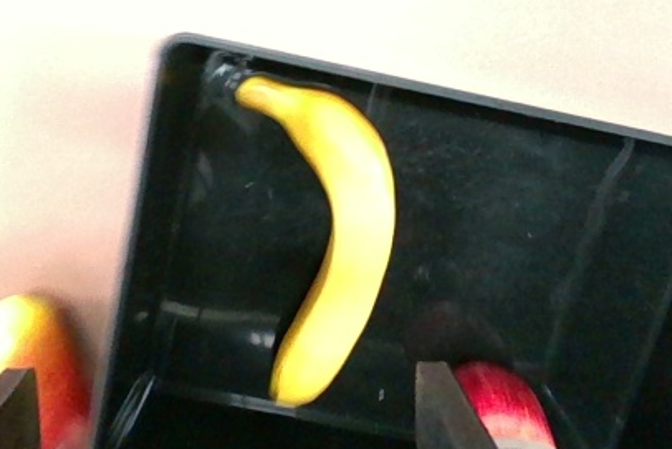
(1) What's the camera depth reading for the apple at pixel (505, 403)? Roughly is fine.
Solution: 345 mm.
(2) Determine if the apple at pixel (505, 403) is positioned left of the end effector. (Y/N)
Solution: N.
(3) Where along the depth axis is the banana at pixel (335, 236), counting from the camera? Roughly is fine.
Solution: 341 mm.
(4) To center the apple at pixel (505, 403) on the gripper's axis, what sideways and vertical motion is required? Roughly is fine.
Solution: Right: 137 mm, then down: 98 mm.
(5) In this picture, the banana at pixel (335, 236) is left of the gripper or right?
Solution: Right.
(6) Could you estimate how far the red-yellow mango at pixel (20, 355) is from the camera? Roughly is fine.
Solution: 349 mm.
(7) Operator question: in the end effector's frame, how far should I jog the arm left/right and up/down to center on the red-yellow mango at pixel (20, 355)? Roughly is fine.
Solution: Left: 127 mm, then down: 73 mm.
